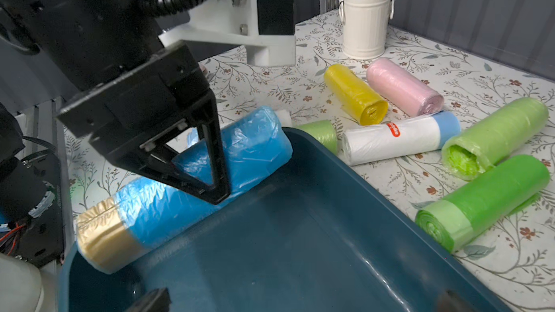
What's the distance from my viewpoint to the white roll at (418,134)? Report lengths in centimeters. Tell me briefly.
From the viewpoint of this photo, the white roll at (418,134) is 34.1 centimeters away.
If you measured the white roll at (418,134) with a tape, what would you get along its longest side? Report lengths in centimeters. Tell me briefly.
The longest measurement of the white roll at (418,134) is around 15.0 centimeters.
